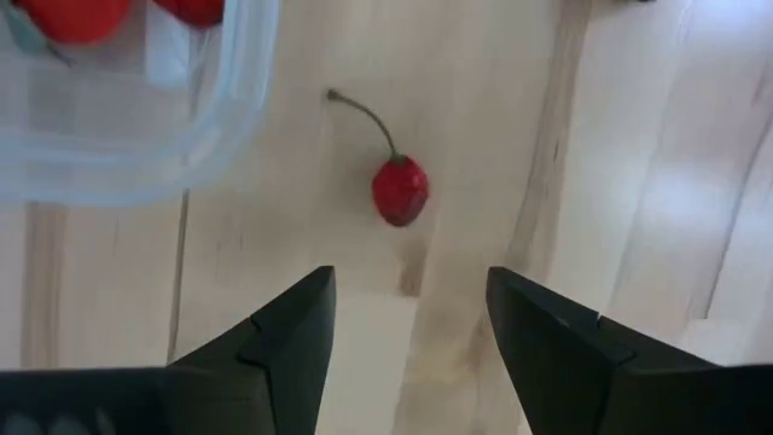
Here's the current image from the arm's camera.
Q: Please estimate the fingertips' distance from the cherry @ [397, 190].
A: About 3.7 cm
